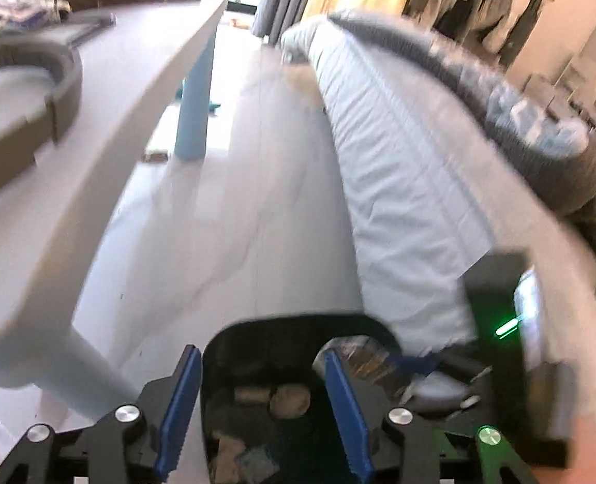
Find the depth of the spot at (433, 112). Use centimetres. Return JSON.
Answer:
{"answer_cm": 41.8}
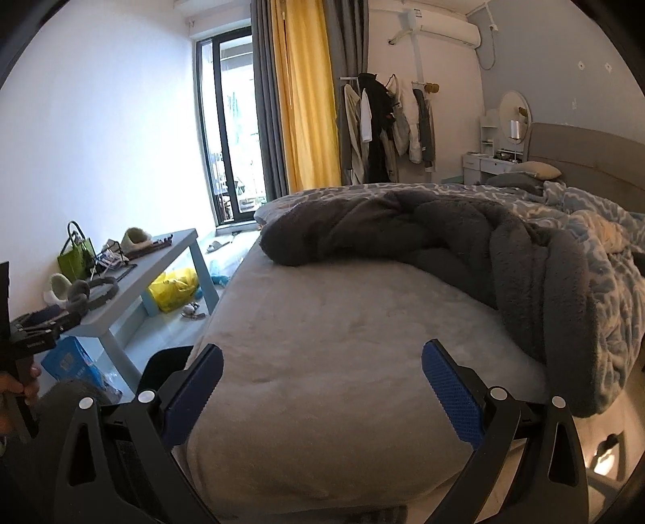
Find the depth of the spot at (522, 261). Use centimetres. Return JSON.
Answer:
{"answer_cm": 29.8}
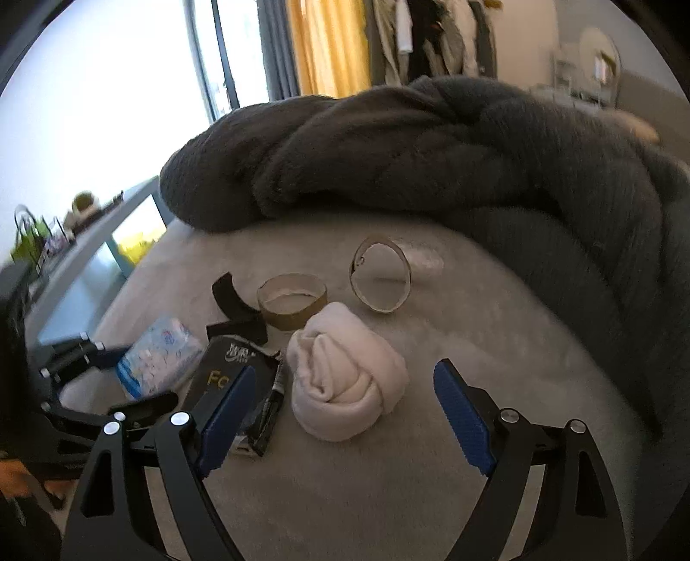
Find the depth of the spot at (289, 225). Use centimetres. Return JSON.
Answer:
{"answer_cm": 29.6}
